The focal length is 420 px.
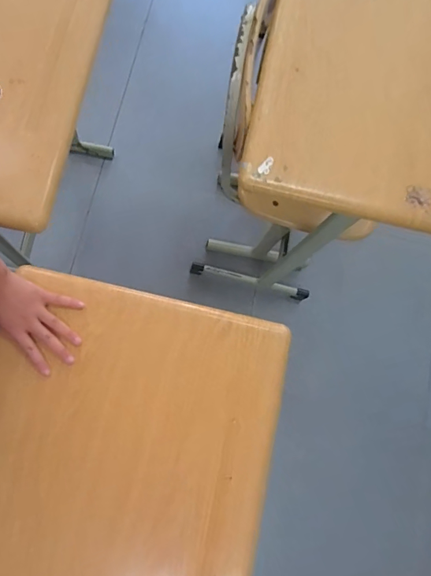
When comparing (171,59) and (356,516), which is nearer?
(356,516)

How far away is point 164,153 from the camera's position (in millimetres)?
1576

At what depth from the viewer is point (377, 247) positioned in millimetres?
1698

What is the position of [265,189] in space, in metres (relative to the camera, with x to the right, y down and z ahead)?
(0.073, -0.155, 0.676)

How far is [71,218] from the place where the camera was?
1.41 metres

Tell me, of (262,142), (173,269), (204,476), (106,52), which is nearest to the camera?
(204,476)

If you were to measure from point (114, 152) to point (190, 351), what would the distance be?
1.14 meters

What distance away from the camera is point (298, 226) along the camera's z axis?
1050 mm

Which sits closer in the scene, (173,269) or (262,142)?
(262,142)

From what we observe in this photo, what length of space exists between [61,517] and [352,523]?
4.224 feet

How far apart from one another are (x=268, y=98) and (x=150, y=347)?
44.2 centimetres

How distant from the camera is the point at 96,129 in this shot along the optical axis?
1466mm

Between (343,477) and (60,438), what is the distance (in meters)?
1.32

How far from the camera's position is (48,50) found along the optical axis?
672mm

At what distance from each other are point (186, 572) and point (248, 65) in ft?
2.50

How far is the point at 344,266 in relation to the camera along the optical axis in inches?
69.10

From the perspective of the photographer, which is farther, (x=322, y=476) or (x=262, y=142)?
(x=322, y=476)

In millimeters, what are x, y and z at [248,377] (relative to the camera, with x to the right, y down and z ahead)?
(41, 125, 595)

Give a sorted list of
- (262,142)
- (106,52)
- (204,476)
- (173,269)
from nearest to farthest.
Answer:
(204,476), (262,142), (173,269), (106,52)

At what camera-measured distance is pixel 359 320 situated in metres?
1.73

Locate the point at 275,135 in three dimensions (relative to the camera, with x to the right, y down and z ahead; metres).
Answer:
(0.089, -0.240, 0.673)

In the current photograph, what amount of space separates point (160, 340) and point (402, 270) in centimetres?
132.7

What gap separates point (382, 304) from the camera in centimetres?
169.3
